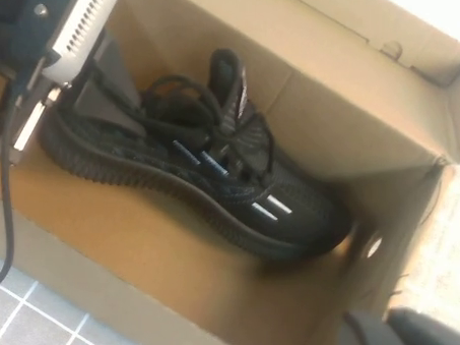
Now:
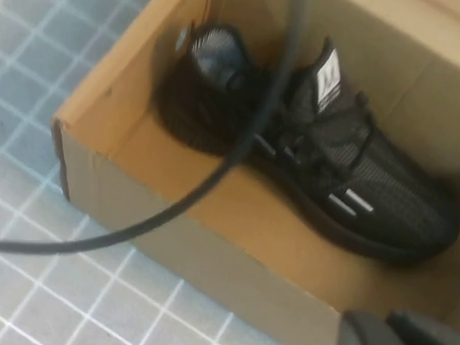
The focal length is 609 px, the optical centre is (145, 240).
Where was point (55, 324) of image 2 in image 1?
out of view
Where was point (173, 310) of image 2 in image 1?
[84, 335]
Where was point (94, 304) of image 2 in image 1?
[1, 331]
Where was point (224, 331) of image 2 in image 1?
out of view
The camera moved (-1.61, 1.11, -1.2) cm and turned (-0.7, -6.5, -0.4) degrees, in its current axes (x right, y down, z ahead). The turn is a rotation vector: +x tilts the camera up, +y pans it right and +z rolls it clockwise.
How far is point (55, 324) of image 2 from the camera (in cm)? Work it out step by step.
Same point in image 1: out of view, so can't triangulate
Depth by eye ~ 48.6 cm
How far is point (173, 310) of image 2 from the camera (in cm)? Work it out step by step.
Same point in image 1: (84, 335)
Lens distortion: small
Without the rotation = (84, 335) rotated by (0.7, 6.5, 0.4) degrees = (153, 327)
Shift in x = 153 - 173 = -20 px
Pixels from centre = 153 - 145 = 8 px
Depth = (focal length * move right - pixels from centre * move ahead) / shift = (609 * (-1.61) - 8 * (-1.2)) / (-20) = (-980.49 - (-9.6)) / (-20) = -970.89 / (-20) = 48.5 cm
